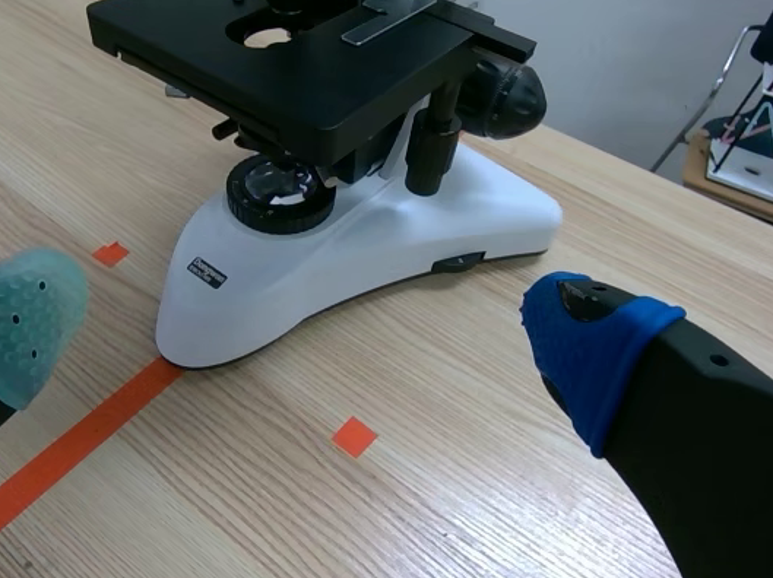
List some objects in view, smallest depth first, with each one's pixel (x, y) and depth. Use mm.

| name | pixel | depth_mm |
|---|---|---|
| orange tape square | [354, 437] | 330 |
| orange tape square | [110, 256] | 401 |

